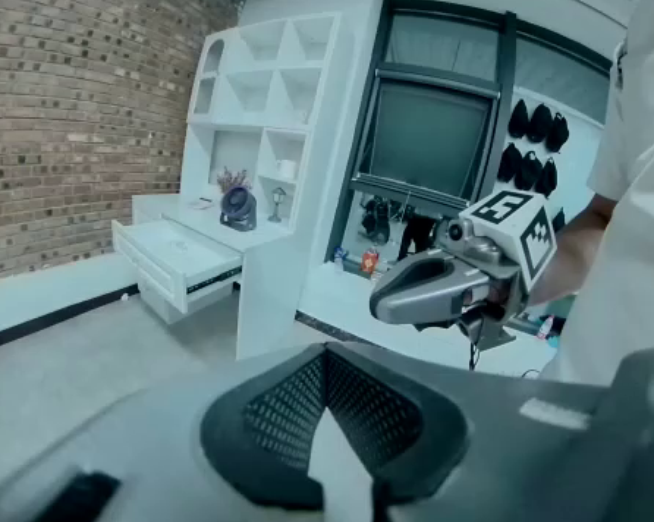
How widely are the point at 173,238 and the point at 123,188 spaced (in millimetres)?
664

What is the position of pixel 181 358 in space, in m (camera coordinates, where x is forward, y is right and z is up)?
(1.048, -0.798, -0.560)

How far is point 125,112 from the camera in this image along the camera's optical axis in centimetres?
84.6

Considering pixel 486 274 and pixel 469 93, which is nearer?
pixel 486 274

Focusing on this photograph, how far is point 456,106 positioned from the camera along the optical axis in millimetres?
1159

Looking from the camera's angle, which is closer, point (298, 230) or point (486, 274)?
point (486, 274)

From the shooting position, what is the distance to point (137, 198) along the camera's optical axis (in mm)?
1048

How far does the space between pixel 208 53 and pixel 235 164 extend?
2.683 ft

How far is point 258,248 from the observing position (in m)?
0.86

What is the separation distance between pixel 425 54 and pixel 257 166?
141.6 cm

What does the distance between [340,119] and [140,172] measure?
53.19 inches

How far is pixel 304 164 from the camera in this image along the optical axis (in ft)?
3.20

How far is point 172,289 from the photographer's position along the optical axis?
0.60m

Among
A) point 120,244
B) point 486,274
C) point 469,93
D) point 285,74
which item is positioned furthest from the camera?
point 469,93

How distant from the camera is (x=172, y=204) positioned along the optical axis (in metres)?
1.09

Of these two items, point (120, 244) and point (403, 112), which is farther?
point (403, 112)

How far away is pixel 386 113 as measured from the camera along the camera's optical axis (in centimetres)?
132.9

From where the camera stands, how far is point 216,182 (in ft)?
5.04

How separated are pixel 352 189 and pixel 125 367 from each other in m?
1.79

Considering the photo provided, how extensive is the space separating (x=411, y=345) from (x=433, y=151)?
1.31 metres

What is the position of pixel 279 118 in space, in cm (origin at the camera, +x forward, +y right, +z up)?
(105.2, -26.0, 78.8)

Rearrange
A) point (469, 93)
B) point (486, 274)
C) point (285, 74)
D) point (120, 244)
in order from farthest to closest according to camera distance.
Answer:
point (469, 93) > point (285, 74) > point (120, 244) > point (486, 274)

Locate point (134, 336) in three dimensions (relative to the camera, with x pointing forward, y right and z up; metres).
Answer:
(1.035, -1.136, -0.481)
